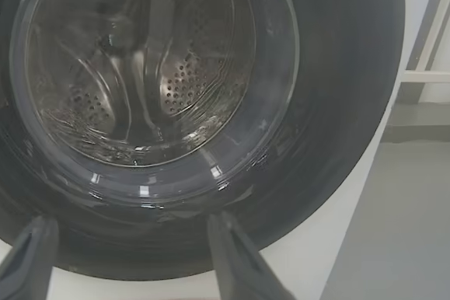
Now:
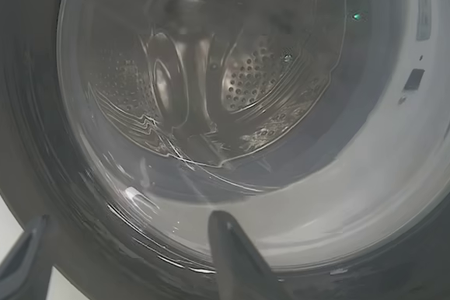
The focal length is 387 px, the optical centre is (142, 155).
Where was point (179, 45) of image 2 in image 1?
[114, 59]
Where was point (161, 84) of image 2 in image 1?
[104, 95]
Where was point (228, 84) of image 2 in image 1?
[165, 90]
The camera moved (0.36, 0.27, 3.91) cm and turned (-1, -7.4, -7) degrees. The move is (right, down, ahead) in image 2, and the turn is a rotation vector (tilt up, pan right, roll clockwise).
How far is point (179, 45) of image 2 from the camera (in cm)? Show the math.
Same point in image 1: (114, 59)
Lens distortion: small
Without the rotation = (114, 59) rotated by (1, 7.4, 7) degrees = (176, 52)
Shift in y = 52 - 45 = 7 px, too small to triangulate
Depth by eye: about 38.4 cm
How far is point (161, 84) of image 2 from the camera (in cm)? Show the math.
Same point in image 1: (104, 95)
Lens distortion: small
Without the rotation = (104, 95) rotated by (1, 7.4, 7) degrees = (162, 87)
Shift in y = 87 - 84 = 3 px, too small to triangulate
Depth by eye: about 40.3 cm
